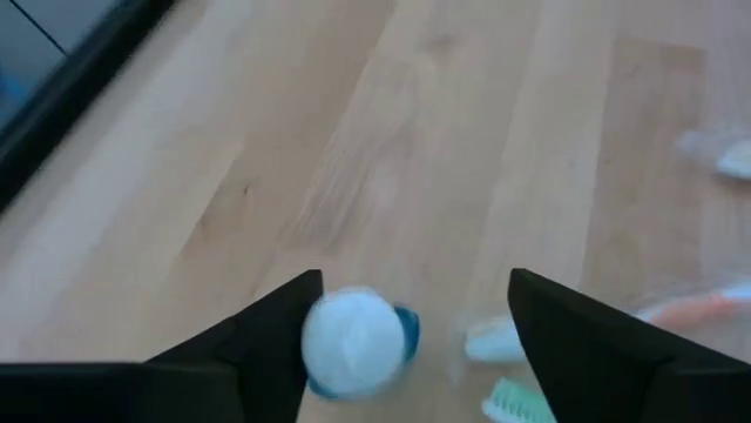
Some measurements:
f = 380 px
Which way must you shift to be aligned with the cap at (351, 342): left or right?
Left, no doubt.
